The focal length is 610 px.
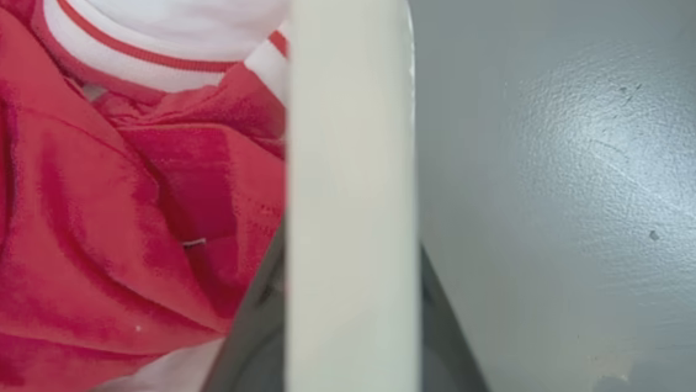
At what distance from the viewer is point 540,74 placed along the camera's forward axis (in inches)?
12.77

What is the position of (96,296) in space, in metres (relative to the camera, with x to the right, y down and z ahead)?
(-0.068, 0.027, 0.163)

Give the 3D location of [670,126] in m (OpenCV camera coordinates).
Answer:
(0.164, -0.036, 0.311)

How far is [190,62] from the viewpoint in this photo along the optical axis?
0.169 meters

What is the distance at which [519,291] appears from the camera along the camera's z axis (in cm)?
34.5

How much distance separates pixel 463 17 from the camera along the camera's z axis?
330 millimetres

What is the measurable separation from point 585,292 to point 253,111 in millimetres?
244

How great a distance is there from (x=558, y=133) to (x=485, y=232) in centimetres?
6.7

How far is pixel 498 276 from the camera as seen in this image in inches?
13.69

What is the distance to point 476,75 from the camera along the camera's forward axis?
334 millimetres

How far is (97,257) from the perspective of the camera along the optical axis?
0.542ft

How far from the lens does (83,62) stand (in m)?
0.173

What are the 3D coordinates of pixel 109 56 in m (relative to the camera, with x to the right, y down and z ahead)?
(-0.069, -0.041, 0.171)

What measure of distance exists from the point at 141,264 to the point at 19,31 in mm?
83

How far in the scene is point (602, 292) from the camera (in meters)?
0.334
